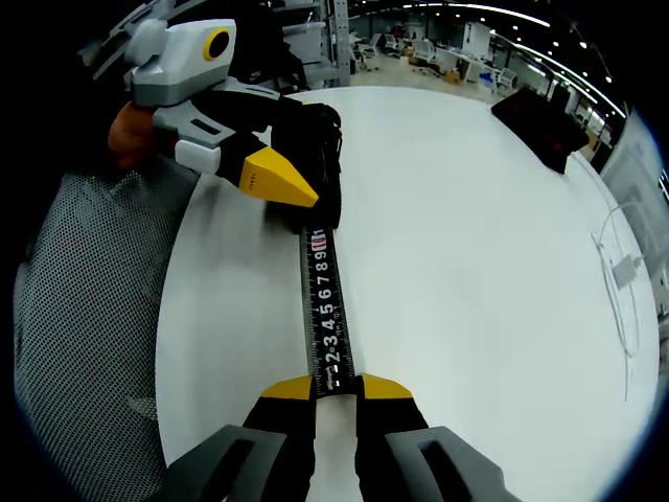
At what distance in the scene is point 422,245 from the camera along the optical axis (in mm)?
159

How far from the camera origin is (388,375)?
0.397ft

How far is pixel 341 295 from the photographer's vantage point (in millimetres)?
124

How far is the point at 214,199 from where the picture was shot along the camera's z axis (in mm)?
202

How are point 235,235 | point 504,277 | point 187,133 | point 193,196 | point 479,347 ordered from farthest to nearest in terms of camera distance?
point 193,196 > point 235,235 > point 504,277 > point 479,347 > point 187,133

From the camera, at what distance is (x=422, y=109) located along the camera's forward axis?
0.906ft

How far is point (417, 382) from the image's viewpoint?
0.385 feet

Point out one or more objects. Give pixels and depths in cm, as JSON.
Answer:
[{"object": "case", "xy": [316, 137], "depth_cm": 14.8}, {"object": "numbered blade", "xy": [325, 303], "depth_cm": 12.1}]

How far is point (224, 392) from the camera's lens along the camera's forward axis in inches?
4.69

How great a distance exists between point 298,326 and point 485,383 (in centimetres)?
13.5

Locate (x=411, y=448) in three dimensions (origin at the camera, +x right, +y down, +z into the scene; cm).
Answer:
(2.1, 5.2, 4.5)

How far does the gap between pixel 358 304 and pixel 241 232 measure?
114mm

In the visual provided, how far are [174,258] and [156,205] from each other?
0.286 ft

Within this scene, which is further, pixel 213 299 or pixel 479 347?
pixel 213 299

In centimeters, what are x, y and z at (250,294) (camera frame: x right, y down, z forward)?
(-6.2, 2.1, 15.1)

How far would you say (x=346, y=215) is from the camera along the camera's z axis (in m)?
0.177

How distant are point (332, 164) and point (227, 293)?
0.127 meters

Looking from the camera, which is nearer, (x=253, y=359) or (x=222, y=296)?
(x=253, y=359)
